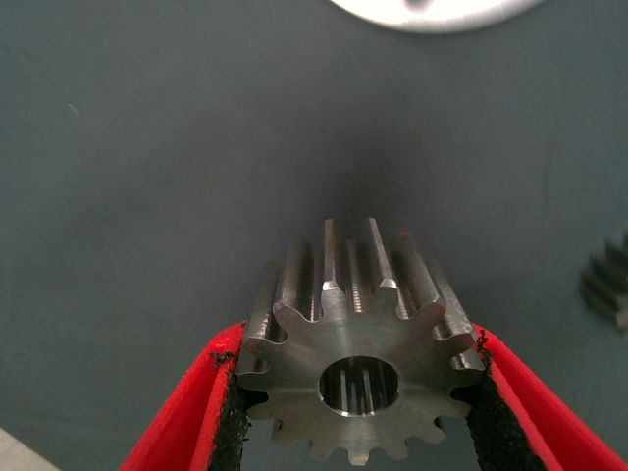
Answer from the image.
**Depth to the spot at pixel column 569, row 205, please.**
15.9cm

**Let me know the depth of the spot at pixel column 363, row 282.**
7.5cm

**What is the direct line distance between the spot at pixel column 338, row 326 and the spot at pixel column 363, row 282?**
1.0cm

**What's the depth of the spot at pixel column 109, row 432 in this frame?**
21.6cm

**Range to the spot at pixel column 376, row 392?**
8.0cm

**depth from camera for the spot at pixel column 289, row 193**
15.9cm

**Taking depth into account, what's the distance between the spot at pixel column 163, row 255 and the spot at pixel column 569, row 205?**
18.0cm

